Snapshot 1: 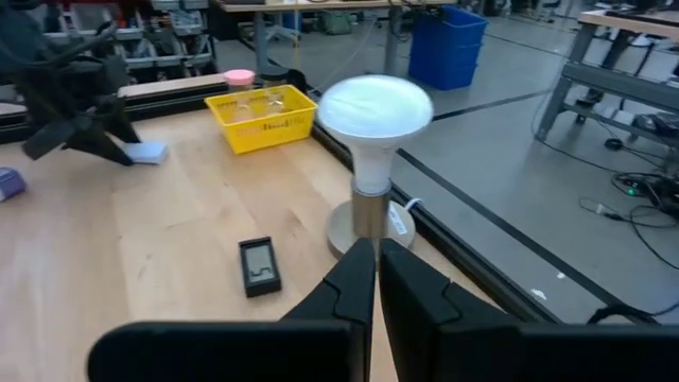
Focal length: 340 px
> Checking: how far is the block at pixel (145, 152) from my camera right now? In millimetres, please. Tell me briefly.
Roughly 501 mm.
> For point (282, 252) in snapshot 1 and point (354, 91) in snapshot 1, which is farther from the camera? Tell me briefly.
Point (282, 252) in snapshot 1 is further away.
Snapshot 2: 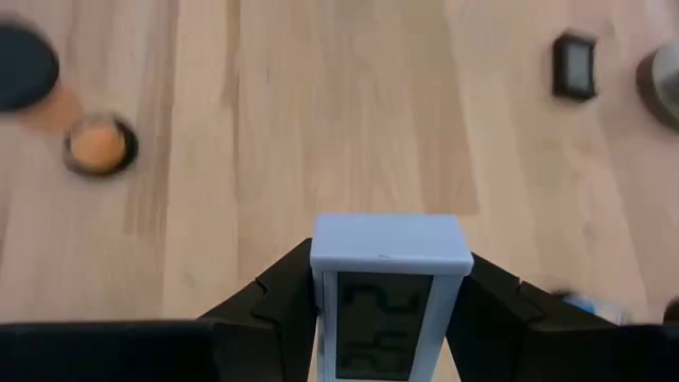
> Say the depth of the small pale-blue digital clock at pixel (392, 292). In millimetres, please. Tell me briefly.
Roughly 80 mm from the viewpoint.
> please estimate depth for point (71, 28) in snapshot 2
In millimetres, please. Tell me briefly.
About 255 mm from the camera.
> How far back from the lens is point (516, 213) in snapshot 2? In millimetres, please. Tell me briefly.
Point (516, 213) in snapshot 2 sits about 279 mm away.
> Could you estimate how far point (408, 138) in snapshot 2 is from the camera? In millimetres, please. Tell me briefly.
About 280 mm from the camera.
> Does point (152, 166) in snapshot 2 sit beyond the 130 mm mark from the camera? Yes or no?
Yes
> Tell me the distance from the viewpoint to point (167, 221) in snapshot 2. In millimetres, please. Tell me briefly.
I'd say 232 mm.
